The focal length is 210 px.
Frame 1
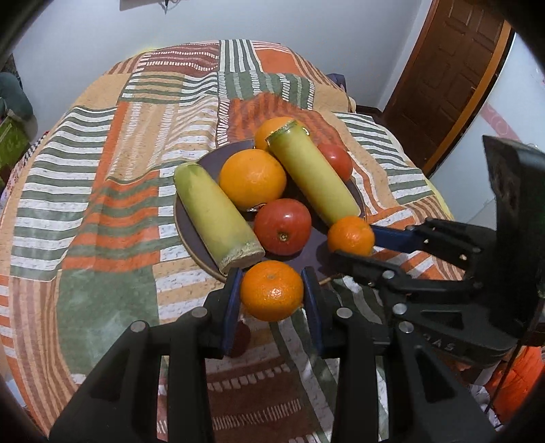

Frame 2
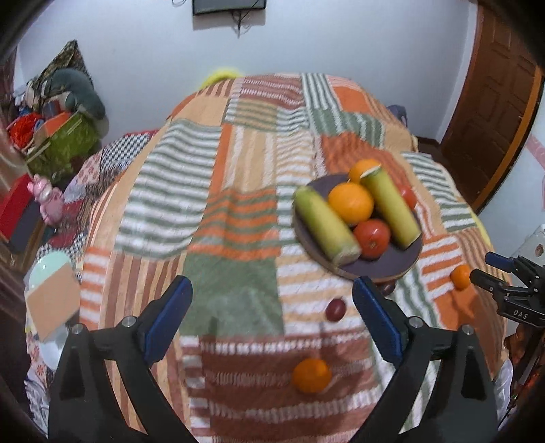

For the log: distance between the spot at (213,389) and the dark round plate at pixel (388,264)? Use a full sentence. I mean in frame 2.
Going straight from the spot at (213,389) to the dark round plate at pixel (388,264) covers 9.5 inches.
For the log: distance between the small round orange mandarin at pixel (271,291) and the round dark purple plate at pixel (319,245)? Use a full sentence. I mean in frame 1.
A string stretched from the small round orange mandarin at pixel (271,291) to the round dark purple plate at pixel (319,245) would measure 4.1 inches.
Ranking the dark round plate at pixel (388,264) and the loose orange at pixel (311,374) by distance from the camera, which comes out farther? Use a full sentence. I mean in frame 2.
Checking the dark round plate at pixel (388,264) against the loose orange at pixel (311,374), the farther from the camera turns out to be the dark round plate.
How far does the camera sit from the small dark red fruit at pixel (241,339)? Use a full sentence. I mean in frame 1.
The estimated depth of the small dark red fruit at pixel (241,339) from the camera is 5.3 inches.
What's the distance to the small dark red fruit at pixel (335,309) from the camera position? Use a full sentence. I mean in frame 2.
The distance from the camera to the small dark red fruit at pixel (335,309) is 7.4 inches.
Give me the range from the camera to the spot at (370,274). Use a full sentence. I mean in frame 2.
The distance between the camera and the spot at (370,274) comes out to 8.4 inches.
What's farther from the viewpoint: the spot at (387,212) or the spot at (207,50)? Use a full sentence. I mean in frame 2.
From the camera's viewpoint, the farther of the spot at (387,212) and the spot at (207,50) is the spot at (207,50).
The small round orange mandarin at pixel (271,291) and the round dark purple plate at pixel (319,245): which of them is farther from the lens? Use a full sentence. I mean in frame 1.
Between the small round orange mandarin at pixel (271,291) and the round dark purple plate at pixel (319,245), the one lying at greater depth is the round dark purple plate.
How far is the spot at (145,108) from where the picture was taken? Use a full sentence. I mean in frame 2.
The z-distance from the camera to the spot at (145,108) is 41.5 inches.
